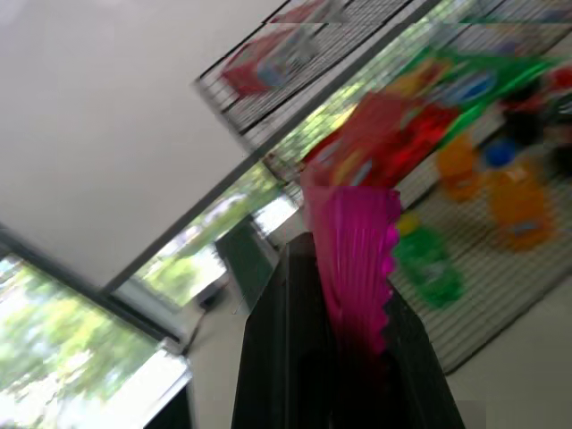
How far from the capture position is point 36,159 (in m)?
0.690

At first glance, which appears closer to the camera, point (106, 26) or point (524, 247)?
point (524, 247)

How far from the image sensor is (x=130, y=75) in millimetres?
675

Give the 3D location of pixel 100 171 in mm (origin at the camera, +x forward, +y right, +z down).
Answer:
(733, -391, -95)

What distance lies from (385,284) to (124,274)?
2.934 feet

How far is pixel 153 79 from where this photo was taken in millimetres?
684

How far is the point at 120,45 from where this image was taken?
2.133ft

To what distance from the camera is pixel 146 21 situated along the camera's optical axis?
64.0cm

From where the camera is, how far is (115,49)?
2.138ft

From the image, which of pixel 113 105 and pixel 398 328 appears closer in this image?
pixel 398 328

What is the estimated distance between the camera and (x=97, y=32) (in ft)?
2.081

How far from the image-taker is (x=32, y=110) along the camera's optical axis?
0.657 meters

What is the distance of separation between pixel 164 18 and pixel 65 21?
0.562 ft

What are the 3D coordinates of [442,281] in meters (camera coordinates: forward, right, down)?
(0.434, 0.191, 0.080)

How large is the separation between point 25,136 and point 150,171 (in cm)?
23.5

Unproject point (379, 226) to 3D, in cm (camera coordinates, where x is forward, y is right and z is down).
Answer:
(6.5, 1.7, 0.2)

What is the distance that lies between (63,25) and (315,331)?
0.779m

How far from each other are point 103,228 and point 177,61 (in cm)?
39.5

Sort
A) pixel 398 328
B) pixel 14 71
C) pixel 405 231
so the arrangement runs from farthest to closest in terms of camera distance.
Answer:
pixel 14 71
pixel 405 231
pixel 398 328

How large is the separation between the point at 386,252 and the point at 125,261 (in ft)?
2.848

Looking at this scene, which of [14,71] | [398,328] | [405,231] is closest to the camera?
[398,328]

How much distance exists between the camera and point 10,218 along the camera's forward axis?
28.46 inches

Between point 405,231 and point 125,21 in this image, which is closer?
point 405,231
